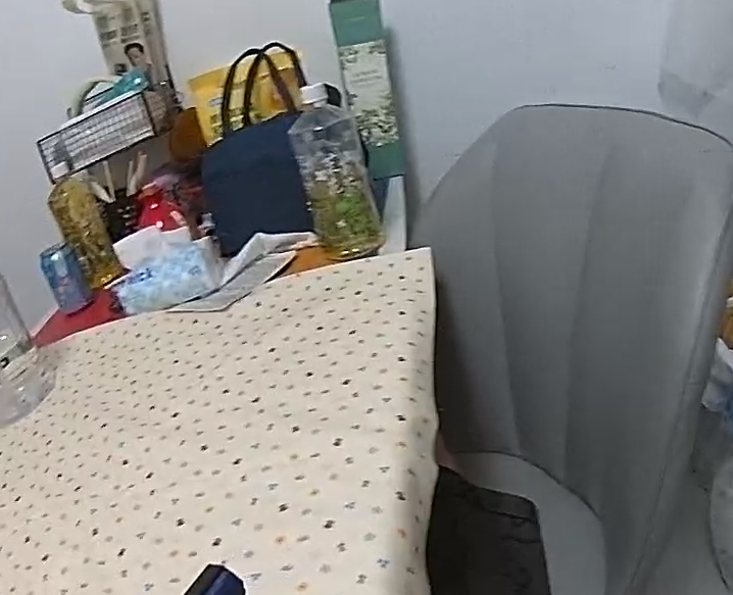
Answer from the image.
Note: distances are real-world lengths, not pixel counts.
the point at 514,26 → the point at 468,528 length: 894 mm
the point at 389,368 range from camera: 571 mm
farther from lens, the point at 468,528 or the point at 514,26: the point at 514,26
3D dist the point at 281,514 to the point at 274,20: 961 mm
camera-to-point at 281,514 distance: 436 mm
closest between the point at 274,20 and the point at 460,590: the point at 460,590
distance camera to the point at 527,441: 815 mm
